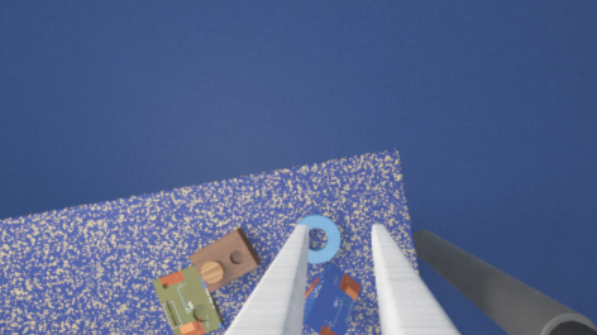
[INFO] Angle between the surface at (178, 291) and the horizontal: 0°
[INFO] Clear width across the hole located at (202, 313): 2.5 cm
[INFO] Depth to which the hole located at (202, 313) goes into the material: 0.8 cm
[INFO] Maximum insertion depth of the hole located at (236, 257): 1.0 cm
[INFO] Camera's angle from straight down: 3°
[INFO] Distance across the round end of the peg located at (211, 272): 2.8 cm
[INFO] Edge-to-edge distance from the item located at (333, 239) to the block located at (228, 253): 5.1 cm
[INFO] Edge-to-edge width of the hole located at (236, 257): 1.9 cm
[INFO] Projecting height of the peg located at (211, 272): 1.3 cm
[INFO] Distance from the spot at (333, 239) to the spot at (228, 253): 14.0 cm
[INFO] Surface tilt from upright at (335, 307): 29°
